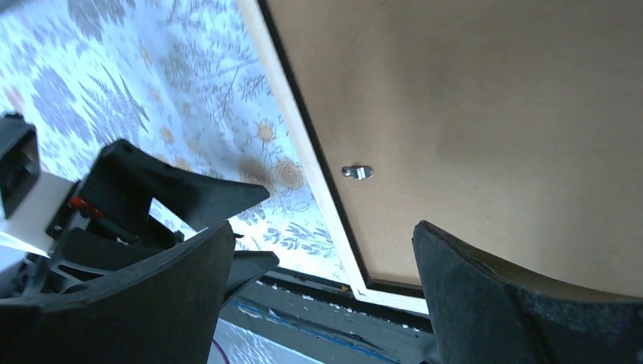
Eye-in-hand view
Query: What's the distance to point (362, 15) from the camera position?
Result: approx. 16.8 centimetres
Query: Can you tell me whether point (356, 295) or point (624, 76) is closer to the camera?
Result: point (624, 76)
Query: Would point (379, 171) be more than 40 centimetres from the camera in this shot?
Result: no
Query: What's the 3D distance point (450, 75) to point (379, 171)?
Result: approx. 7.5 centimetres
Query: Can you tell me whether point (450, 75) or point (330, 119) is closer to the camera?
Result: point (450, 75)
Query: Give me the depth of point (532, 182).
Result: approx. 16.7 centimetres
